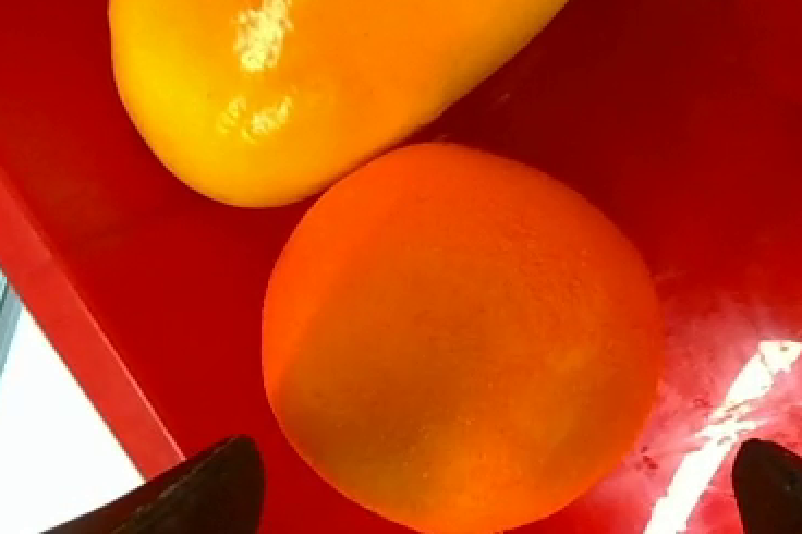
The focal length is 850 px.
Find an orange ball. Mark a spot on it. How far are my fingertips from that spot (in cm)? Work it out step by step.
Where the fingertips would meet: at (504, 465), depth ≈ 14.9 cm
Orange ball: at (460, 323), depth ≈ 13.5 cm
Ahead = object depth − fingertip depth = 13.5 − 14.9 = -1.4 cm
Right of the fingertips ≈ -0.7 cm
Down from the fingertips ≈ -2.4 cm
Total distance = √(ahead² + right² + down²) = √((-1.4)² + (-0.7)² + (-2.4)²) = 2.9 cm
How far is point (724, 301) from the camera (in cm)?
19.8
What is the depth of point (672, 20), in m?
0.177
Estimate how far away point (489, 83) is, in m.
0.192
